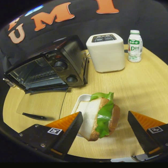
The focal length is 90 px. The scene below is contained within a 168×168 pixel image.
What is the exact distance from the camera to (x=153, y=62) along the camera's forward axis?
0.281 metres

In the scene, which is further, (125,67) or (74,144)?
(125,67)

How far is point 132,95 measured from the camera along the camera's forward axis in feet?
0.754

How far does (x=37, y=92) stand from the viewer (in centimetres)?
36.2

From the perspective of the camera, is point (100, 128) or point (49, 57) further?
point (49, 57)

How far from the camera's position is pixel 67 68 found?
233 mm

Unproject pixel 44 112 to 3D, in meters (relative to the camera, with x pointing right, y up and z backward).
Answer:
(-0.157, -0.121, -0.295)

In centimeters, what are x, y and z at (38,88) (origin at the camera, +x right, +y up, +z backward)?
(-20.7, -2.4, -36.3)

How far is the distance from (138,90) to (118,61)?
12.9 centimetres

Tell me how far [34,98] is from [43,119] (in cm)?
14.2

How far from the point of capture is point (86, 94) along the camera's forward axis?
0.238m

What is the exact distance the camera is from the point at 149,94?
210mm

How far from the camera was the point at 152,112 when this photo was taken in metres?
0.173

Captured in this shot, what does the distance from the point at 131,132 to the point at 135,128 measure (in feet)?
0.373

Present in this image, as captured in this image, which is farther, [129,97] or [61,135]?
[129,97]

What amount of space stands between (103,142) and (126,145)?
5.9 centimetres

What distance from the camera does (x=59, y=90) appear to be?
31.0cm

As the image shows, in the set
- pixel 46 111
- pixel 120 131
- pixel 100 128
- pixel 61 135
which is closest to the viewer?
pixel 61 135

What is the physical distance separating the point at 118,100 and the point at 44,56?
24.6 cm

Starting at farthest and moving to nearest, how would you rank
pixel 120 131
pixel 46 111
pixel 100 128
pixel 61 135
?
pixel 46 111 → pixel 120 131 → pixel 100 128 → pixel 61 135

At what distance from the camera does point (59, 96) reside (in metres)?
0.322

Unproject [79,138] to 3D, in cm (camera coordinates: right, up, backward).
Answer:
(-2.3, -17.0, -19.8)

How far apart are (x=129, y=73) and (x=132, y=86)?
7.0 centimetres
